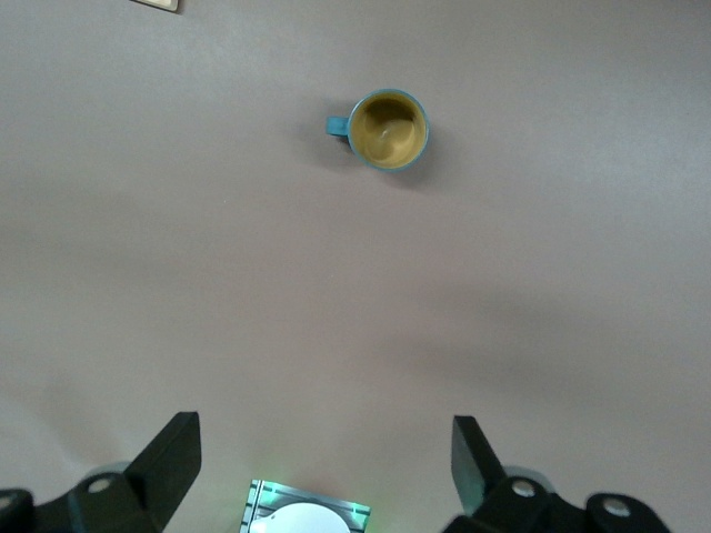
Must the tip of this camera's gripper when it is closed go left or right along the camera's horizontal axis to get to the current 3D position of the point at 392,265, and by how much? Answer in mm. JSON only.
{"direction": "right", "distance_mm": 57}

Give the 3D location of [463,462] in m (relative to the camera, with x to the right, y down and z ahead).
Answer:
(0.032, 0.059, 0.131)

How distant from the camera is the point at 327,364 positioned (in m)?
0.620

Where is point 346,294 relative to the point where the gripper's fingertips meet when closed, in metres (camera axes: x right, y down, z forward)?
(-0.006, -0.023, 0.427)

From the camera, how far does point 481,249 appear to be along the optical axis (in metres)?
0.568

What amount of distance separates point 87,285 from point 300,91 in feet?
1.320

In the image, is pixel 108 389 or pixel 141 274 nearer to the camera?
pixel 141 274

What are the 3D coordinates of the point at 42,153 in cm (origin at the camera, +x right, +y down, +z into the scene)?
(-41.3, -15.0, 55.7)

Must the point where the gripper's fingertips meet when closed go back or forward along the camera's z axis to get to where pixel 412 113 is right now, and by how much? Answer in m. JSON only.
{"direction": "forward", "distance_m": 0.329}

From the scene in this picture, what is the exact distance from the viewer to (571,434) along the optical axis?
63.5 cm

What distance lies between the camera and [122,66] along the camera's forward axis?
20.70 inches

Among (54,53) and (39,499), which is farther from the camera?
(39,499)

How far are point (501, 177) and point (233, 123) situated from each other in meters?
0.344

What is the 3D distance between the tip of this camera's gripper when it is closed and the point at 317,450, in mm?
544

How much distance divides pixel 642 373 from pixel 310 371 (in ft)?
1.554

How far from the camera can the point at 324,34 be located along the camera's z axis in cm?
50.8

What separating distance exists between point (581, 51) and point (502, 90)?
9.9 cm

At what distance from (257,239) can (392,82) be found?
0.863ft

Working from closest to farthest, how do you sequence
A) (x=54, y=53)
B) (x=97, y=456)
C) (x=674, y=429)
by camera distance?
1. (x=54, y=53)
2. (x=674, y=429)
3. (x=97, y=456)

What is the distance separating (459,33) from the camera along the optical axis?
50.2cm

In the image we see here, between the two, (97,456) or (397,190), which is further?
(97,456)

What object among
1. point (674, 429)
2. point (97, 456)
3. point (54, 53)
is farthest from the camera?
point (97, 456)

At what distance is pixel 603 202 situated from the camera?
54.6 centimetres

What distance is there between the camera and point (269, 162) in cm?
54.9

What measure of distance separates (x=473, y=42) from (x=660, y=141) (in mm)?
261

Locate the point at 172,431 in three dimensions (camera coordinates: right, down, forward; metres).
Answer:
(-0.058, 0.051, 0.134)

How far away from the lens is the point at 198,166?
55.4cm
